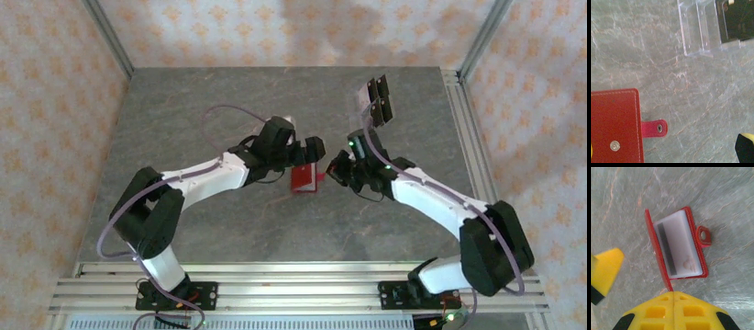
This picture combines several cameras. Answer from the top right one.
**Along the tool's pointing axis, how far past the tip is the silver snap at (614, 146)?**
1.1 inches along the approach axis.

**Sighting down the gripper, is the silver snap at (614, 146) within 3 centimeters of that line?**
No

